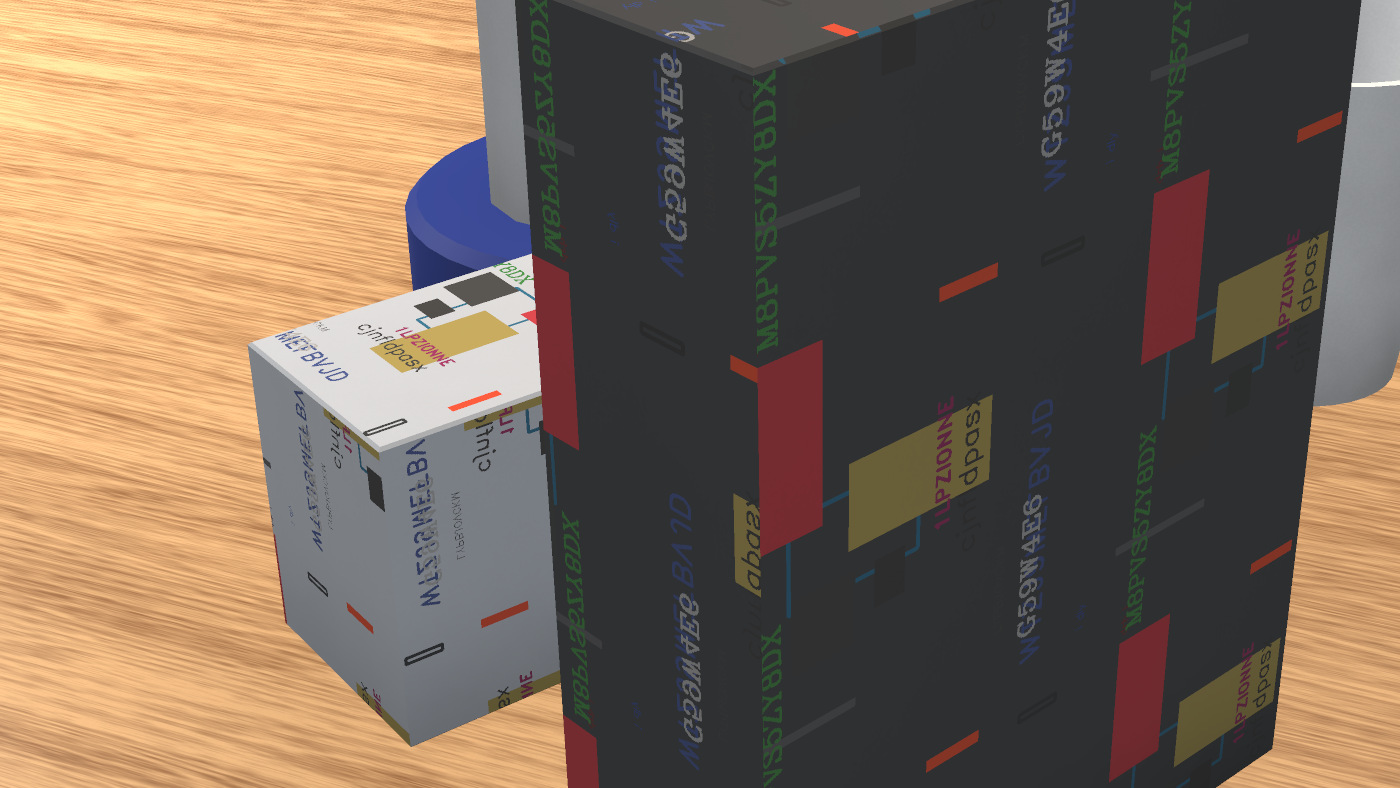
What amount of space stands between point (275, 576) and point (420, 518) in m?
0.106

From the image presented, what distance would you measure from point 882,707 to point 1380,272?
0.290m

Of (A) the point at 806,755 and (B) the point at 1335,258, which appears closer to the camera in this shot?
(A) the point at 806,755

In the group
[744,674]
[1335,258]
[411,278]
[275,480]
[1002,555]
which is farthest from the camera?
[411,278]

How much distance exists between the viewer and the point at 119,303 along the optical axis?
743mm

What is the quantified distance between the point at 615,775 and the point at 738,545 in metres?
0.079

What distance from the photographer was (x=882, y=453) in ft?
1.268

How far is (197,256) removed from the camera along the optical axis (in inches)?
30.46

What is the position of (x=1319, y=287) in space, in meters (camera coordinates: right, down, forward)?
(0.126, -0.022, 0.463)

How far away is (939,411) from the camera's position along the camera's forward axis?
0.393 m

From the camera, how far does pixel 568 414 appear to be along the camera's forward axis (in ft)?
1.330

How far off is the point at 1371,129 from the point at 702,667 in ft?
0.986

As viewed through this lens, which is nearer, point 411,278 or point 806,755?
point 806,755

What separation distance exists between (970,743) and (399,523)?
141mm

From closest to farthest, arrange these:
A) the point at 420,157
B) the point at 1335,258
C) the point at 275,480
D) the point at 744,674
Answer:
the point at 744,674
the point at 275,480
the point at 1335,258
the point at 420,157

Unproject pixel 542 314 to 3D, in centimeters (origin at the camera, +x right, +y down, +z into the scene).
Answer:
(-2.8, -1.4, 40.1)

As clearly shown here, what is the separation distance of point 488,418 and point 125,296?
28.2 centimetres

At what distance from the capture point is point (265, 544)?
612mm

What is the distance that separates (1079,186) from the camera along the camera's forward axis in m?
0.397

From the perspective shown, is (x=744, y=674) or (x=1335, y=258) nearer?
(x=744, y=674)

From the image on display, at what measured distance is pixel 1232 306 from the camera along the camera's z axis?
0.444 m

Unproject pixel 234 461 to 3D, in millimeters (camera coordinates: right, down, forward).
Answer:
(-133, 19, 651)

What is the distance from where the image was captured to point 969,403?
0.398 meters
